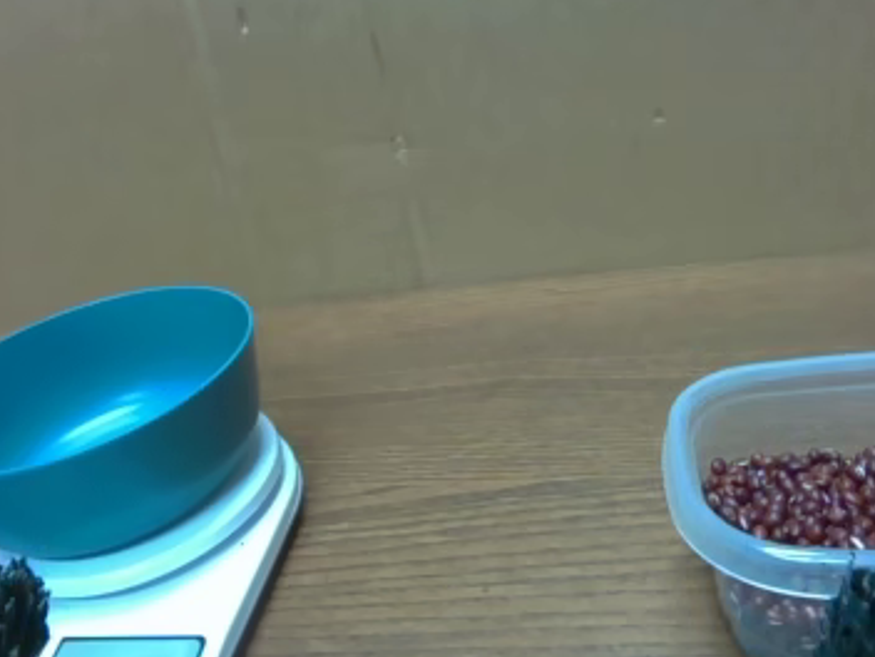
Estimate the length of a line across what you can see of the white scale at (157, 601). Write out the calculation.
Actual span ≈ 8.3 cm
Opposite edges: (72, 560), (245, 635)
Span in the image = √((245 − 72)² + (635 − 560)²) = 189 px
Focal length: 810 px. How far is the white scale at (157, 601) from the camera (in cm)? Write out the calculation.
Depth = focal length × actual span ÷ span in the image = 810 × 8.3 ÷ 189 = 35.6 cm
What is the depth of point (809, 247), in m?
0.59
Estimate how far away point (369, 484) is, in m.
0.43
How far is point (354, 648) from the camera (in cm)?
33.2
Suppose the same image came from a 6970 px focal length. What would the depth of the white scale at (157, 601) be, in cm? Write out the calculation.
Depth = focal length × actual span ÷ span in the image = 6970 × 8.3 ÷ 189 = 306.1 cm
